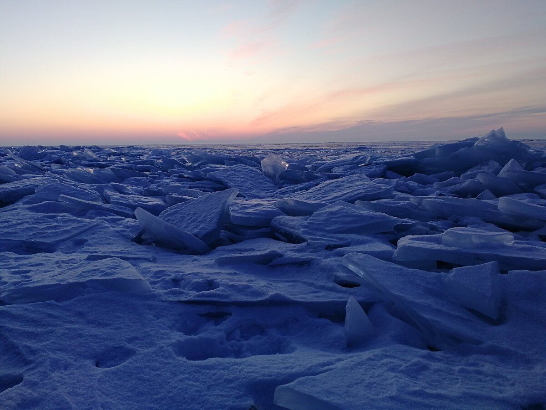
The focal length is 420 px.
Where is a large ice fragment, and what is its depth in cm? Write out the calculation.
Position in the image: (416, 299)
Endpoints: (350, 253), (474, 338)
Size in pixels = sqrt((474 - 350)**2 + (338 - 253)**2) = 150 px
Real size ~ 108.5 cm
Depth = focal length * real size / size in pixels = 420 * 108.5 / 150 = 303.8 cm
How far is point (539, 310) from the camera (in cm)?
282.7
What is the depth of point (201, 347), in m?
2.90
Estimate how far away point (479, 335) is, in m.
2.75
